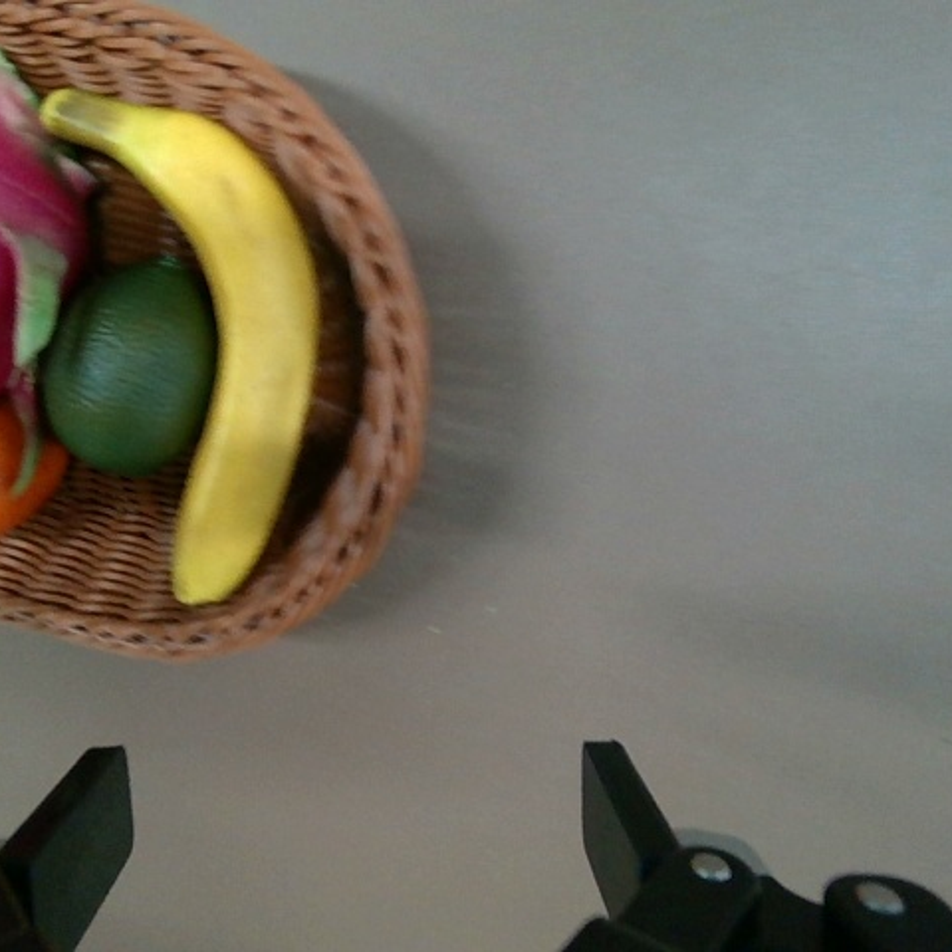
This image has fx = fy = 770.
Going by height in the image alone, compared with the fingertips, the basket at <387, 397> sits higher.
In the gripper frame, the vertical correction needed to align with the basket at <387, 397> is 7.6 cm up.
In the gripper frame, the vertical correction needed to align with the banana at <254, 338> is 9.7 cm up.
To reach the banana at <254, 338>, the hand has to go left.
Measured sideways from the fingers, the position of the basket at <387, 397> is 0.5 cm to the right.
